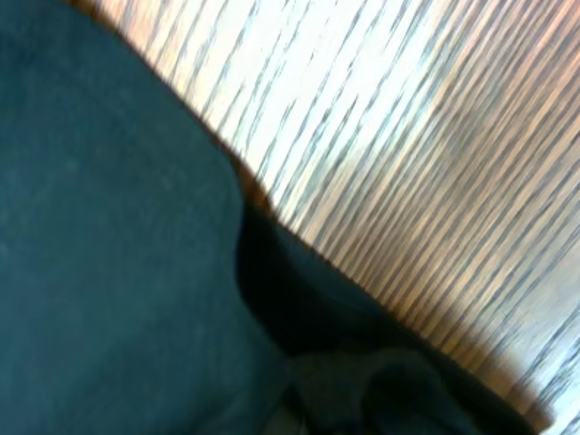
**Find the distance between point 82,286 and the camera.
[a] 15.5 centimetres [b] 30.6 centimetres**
[a]

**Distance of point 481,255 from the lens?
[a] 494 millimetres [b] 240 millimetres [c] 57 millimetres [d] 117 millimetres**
[d]

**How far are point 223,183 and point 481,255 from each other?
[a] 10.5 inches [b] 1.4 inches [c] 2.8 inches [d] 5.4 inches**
[c]

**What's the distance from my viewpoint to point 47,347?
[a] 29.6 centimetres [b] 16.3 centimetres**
[b]

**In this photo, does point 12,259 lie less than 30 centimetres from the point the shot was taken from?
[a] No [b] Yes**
[b]

